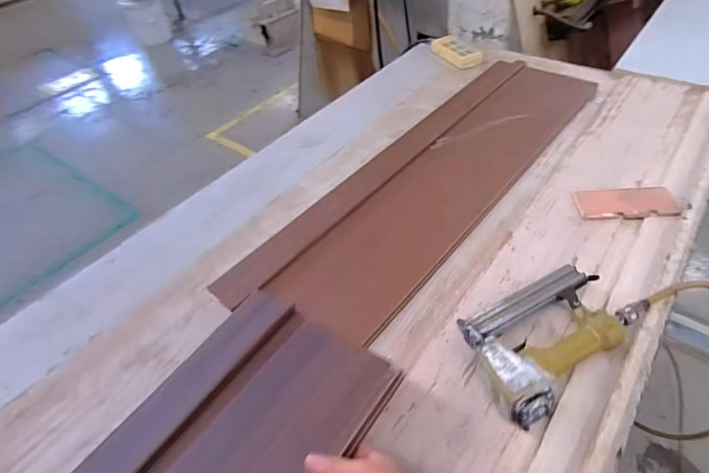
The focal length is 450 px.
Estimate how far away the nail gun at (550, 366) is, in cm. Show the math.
Edges: (491, 387), (649, 301)
Real span ~ 25.2 cm
Span in pixels = sqrt((649 - 491)**2 + (387 - 301)**2) = 180 px
Depth = focal length * real span / span in pixels = 450 * 25.2 / 180 = 63.0 cm
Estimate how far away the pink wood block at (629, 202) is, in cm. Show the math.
Edges: (576, 207), (683, 201)
Real span ~ 20.1 cm
Span in pixels = sqrt((683 - 576)**2 + (207 - 201)**2) = 107 px
Depth = focal length * real span / span in pixels = 450 * 20.1 / 107 = 84.5 cm
